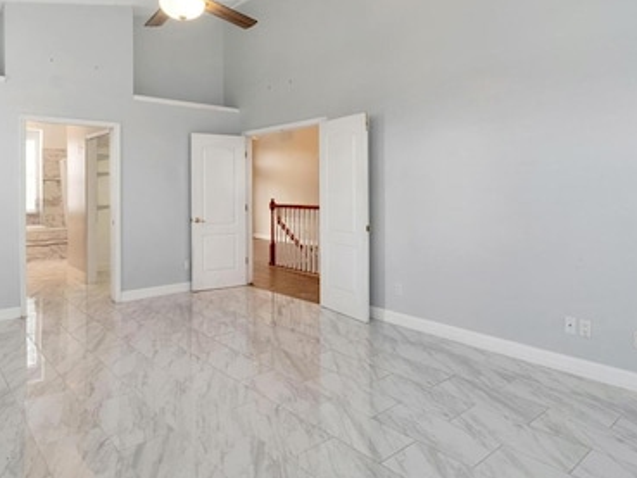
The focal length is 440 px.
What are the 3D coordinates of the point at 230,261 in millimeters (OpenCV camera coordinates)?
(-1257, 285, 6217)

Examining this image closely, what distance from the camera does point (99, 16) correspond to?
4946mm

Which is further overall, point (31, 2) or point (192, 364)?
point (31, 2)

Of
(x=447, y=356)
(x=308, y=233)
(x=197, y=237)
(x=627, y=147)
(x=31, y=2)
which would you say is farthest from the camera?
(x=308, y=233)

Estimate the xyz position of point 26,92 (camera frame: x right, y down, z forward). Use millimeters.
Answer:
(-3206, -1616, 4556)

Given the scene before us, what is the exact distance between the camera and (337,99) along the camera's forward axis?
4.89m

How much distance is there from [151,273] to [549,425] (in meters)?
4.55

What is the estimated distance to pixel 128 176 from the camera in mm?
5358

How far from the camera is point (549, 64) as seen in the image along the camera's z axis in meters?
3.38

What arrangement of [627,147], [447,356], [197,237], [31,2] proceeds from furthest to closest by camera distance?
[197,237]
[31,2]
[447,356]
[627,147]

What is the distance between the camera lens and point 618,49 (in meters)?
3.08

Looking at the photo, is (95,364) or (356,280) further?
(356,280)

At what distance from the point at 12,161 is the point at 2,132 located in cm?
32

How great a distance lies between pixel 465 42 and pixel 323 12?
1.89 metres

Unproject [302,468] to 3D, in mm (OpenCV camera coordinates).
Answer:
(-87, 1111, 2297)

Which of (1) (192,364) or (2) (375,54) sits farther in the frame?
(2) (375,54)

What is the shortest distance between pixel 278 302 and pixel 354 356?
1846 millimetres

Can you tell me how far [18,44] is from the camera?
4.48 meters

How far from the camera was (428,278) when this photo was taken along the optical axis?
4291mm

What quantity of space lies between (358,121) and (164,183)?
274 centimetres

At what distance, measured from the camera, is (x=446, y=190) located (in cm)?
408

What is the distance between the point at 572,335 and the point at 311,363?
6.47 ft

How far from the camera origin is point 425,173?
4.21m
